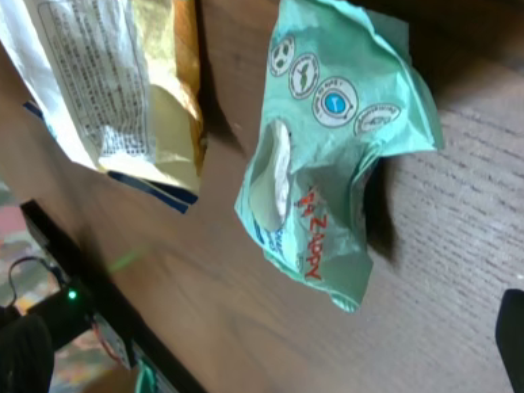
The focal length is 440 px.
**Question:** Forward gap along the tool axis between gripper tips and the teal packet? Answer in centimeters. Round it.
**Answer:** ~5 cm

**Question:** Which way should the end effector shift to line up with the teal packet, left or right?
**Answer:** right

